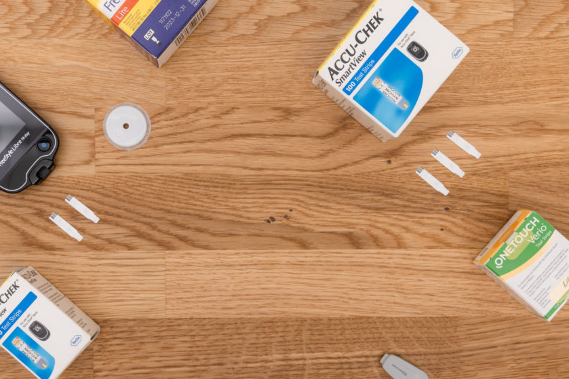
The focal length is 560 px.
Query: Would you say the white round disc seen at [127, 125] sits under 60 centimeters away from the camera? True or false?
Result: true
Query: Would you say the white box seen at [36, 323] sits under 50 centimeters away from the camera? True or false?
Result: true
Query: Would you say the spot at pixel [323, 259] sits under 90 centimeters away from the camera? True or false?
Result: true
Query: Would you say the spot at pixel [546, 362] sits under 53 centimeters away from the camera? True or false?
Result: true
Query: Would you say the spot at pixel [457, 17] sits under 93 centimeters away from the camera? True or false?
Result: true
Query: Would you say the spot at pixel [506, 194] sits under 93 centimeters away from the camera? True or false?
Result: true
